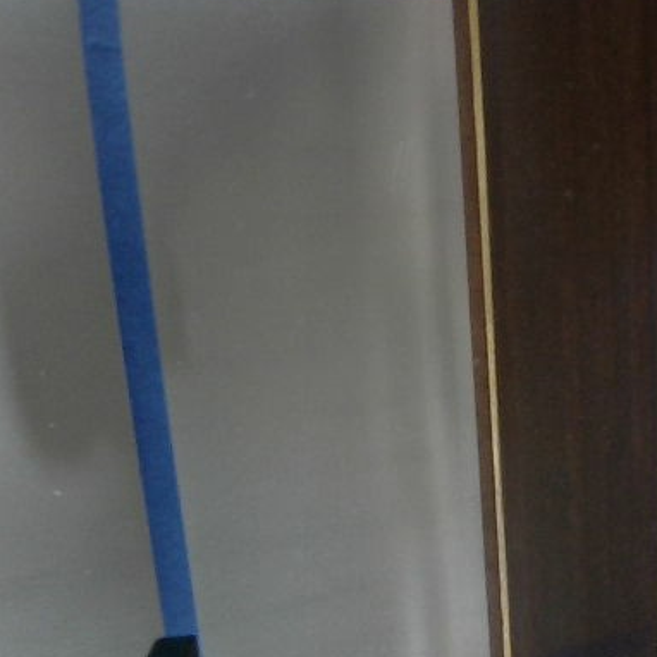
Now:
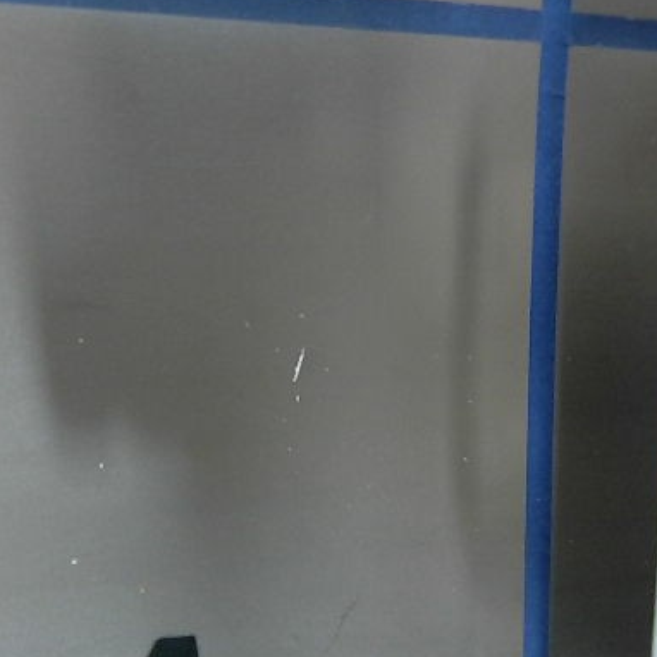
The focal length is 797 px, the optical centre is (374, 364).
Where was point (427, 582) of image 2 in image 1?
[31, 640]
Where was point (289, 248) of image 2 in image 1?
out of view
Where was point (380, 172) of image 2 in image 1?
out of view
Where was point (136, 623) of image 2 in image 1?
out of view
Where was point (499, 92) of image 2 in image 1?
[28, 47]
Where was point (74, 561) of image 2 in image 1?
out of view
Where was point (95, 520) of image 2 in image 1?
out of view
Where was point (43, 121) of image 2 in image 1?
out of view
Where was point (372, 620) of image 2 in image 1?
out of view
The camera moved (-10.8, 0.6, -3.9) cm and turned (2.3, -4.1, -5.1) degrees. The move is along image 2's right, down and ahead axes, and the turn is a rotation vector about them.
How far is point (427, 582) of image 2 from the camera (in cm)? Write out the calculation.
Same point in image 1: (31, 640)
Lens distortion: small
Corrected for the turn = (31, 640) rotated by (-2.3, 4.1, 5.1) degrees = (68, 639)
Shift in x = 68 - 427 = -359 px
Pixels from centre = 68 - 374 = -306 px
Depth = (focal length · move right - pixels from centre · move ahead) / shift = (797 · (-10.8) - (-306) · (-3.9)) / (-359) = (-8607.6 - 1193.4) / (-359) = -9801 / (-359) = 27.3 cm
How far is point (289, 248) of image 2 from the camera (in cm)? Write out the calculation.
Same point in image 1: out of view, so can't triangulate
Estimated depth ≈ 24.4 cm
